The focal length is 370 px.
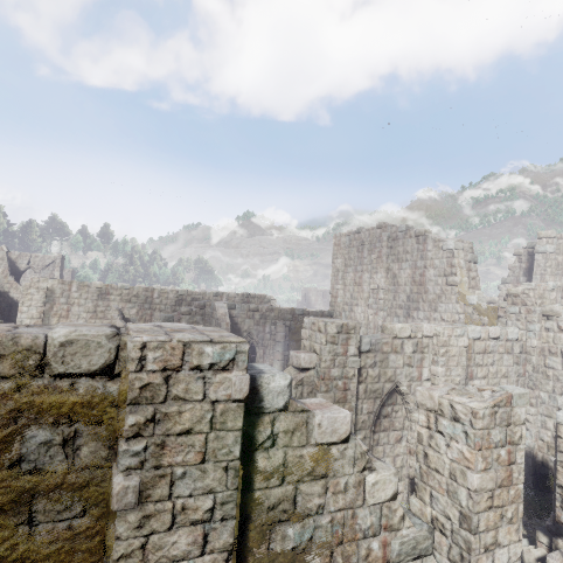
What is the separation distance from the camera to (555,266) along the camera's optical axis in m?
23.1

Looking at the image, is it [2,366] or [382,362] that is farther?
[382,362]

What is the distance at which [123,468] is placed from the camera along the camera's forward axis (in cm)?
379

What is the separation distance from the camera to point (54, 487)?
3789 mm

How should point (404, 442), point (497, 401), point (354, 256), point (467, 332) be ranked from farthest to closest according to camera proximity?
point (354, 256) → point (467, 332) → point (404, 442) → point (497, 401)

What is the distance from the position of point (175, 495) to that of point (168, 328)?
1861 mm

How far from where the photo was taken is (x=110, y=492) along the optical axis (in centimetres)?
384

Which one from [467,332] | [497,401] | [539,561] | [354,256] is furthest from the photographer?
[354,256]

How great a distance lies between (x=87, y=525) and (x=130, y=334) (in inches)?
77.7

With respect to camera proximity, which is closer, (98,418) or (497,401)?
(98,418)

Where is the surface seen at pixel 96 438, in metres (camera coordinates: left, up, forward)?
(1.95, -1.66, 3.99)

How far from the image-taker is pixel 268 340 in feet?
84.3

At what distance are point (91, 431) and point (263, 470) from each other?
211cm

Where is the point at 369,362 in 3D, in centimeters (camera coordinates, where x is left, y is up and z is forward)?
(-279, -258, 1174)

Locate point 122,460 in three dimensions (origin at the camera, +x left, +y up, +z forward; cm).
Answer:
(159, -180, 379)

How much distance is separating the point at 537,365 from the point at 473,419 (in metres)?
11.3

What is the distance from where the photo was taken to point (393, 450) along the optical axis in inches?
489

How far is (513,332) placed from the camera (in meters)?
14.7

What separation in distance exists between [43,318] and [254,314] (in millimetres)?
12979

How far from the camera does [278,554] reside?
4.81 m

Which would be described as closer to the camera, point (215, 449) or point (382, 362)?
point (215, 449)

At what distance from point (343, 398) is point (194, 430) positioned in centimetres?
758

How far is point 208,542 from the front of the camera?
414 cm
